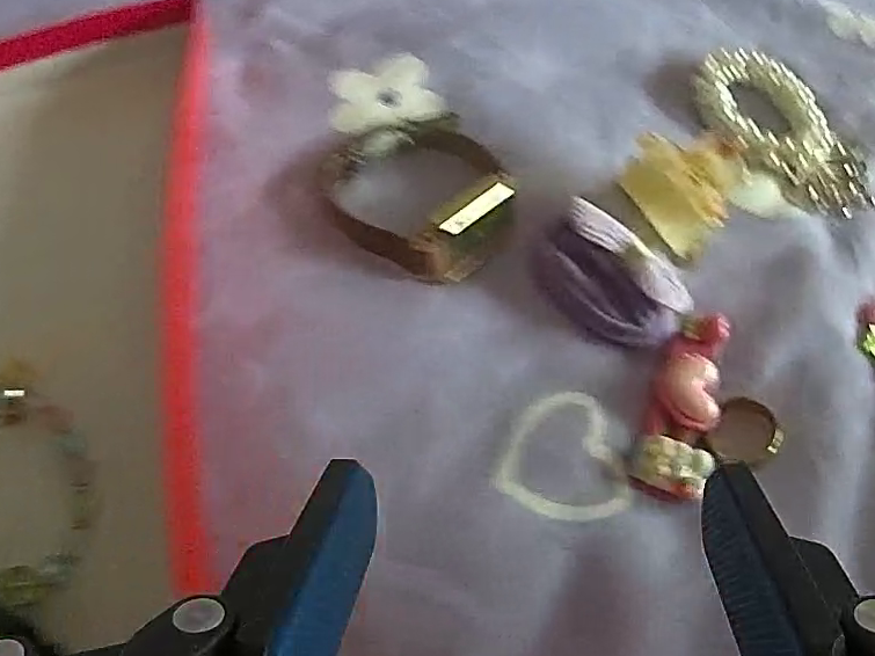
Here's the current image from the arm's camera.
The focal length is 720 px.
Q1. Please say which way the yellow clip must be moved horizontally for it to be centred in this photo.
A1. left

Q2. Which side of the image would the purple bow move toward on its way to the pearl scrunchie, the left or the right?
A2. right

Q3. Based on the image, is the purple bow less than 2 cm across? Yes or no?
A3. no

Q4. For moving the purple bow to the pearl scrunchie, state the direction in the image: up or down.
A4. up

